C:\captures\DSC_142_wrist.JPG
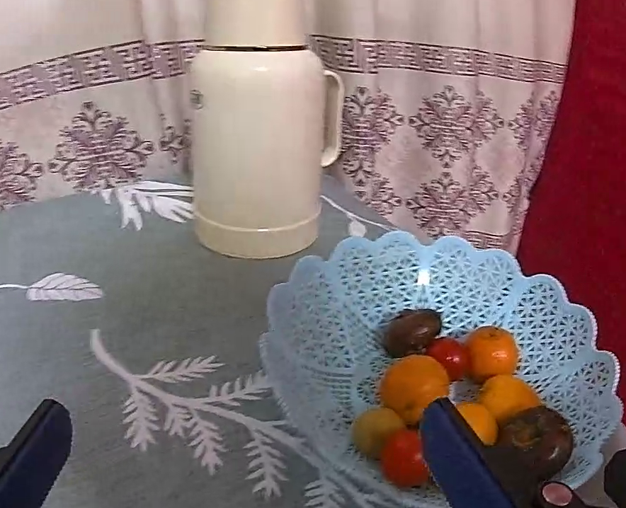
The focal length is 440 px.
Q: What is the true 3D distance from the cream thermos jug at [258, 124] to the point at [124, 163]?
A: 286 mm.
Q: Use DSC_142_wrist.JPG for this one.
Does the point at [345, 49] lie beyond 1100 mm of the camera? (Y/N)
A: N.
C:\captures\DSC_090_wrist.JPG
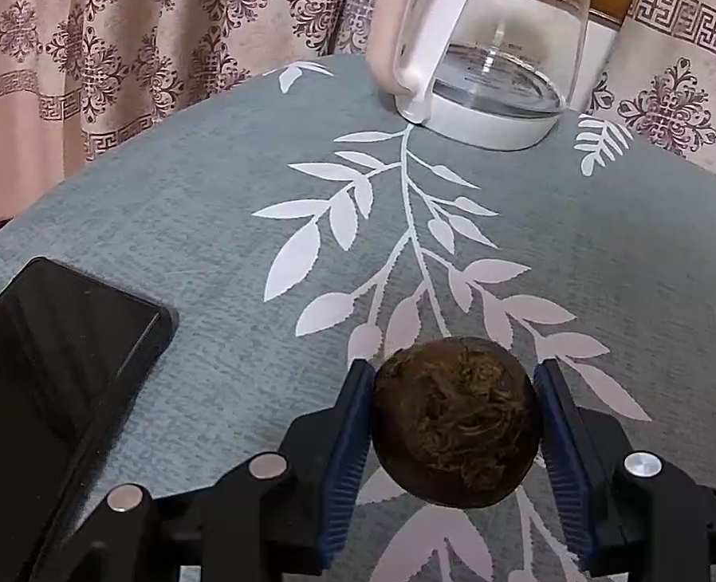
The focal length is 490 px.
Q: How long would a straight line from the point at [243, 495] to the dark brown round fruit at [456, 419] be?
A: 49 mm.
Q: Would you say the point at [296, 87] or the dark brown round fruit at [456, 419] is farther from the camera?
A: The point at [296, 87].
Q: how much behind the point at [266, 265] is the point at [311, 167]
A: 60 mm.
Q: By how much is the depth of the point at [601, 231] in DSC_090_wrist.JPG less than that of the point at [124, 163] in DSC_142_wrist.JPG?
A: 248 mm.
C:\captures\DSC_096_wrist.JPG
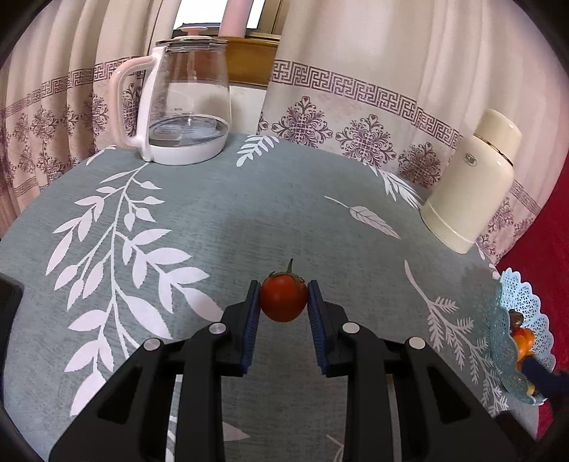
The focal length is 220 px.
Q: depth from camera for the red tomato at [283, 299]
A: 110 mm.
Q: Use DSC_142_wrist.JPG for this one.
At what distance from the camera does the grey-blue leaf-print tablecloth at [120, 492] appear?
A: 181 mm.
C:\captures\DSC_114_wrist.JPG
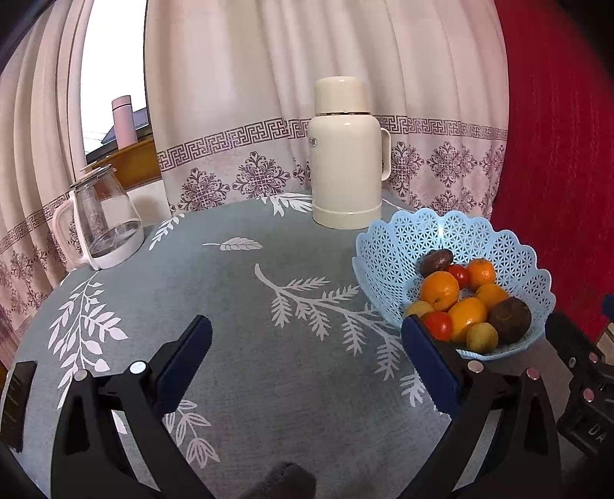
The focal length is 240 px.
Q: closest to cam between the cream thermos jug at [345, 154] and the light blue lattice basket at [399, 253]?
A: The light blue lattice basket.
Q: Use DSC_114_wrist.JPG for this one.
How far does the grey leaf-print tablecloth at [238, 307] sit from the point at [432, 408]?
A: 209 mm.
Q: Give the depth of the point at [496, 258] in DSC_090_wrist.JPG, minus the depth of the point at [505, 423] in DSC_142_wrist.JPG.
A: 46 mm.
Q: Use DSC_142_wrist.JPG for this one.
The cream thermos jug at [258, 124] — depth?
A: 342 mm.
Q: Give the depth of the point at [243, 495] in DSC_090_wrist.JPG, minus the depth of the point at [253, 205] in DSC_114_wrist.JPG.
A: -419 mm.
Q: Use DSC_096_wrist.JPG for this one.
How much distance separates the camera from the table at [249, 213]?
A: 226 mm.
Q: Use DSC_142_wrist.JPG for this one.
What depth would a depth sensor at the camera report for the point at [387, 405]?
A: 224 mm.
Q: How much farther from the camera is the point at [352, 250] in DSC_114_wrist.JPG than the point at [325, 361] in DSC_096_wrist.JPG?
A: 250 mm.
